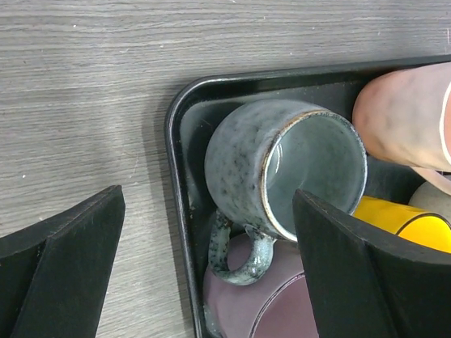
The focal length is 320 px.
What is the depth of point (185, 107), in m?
0.233
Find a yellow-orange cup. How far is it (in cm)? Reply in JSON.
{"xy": [421, 226], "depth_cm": 23.1}
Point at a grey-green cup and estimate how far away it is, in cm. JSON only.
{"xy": [253, 163], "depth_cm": 17.3}
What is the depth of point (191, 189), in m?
0.246
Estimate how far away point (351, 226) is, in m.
0.097
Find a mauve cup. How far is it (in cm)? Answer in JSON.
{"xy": [266, 314], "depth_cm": 18.5}
